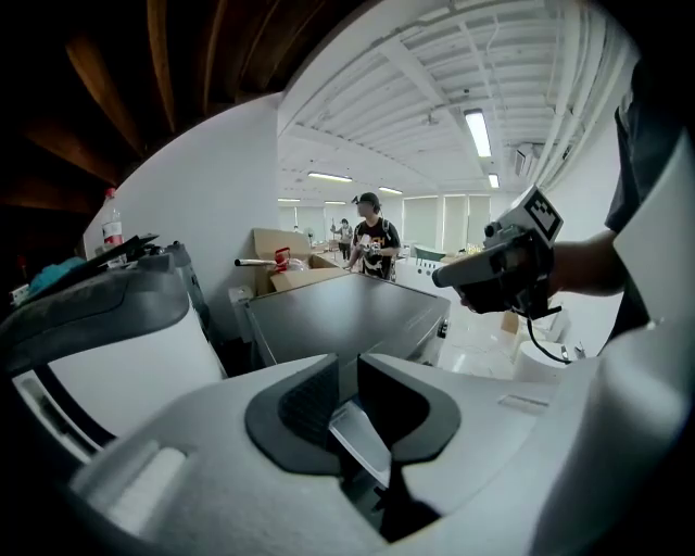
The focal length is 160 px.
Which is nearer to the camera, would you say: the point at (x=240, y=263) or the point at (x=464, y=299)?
point at (x=464, y=299)
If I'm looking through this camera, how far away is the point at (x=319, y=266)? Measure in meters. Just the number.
1.55
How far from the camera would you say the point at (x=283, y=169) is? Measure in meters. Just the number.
3.60
